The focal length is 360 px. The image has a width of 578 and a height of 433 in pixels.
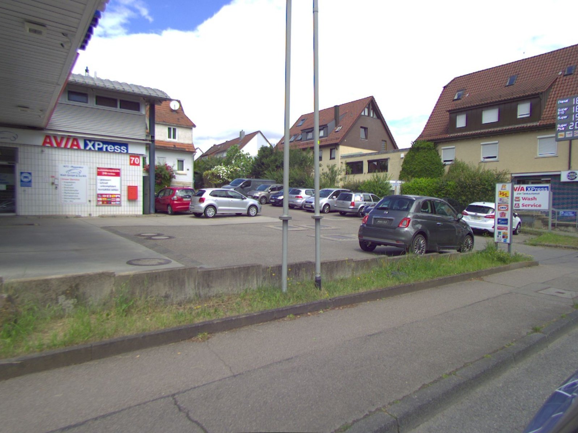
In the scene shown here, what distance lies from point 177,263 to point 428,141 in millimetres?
29761

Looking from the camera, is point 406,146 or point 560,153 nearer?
point 560,153

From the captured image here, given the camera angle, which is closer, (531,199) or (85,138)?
(85,138)

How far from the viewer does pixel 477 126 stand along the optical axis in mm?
29243

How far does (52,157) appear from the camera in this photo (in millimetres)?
15639

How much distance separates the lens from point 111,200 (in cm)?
1718

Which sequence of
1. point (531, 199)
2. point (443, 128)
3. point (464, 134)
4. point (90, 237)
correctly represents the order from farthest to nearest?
point (443, 128) > point (464, 134) > point (531, 199) > point (90, 237)

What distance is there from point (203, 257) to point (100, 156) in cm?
1323

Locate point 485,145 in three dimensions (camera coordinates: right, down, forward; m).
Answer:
(15.60, -5.47, 28.94)

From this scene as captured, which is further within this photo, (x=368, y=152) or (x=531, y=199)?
(x=368, y=152)

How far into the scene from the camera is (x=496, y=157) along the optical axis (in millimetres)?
28370

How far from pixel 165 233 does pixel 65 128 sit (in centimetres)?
995

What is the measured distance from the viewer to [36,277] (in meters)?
4.44

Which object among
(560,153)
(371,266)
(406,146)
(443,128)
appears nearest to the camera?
(371,266)

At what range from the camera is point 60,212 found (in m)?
16.0

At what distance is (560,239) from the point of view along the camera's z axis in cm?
1506

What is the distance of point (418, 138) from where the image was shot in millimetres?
31750

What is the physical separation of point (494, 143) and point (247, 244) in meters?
26.9

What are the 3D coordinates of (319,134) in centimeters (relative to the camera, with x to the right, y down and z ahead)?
(45, -120, 543)

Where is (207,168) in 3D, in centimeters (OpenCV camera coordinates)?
(-886, -497, 3842)

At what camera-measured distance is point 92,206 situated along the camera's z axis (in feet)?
54.8

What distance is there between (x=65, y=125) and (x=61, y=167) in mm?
1845

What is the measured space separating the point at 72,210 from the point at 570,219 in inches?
1193
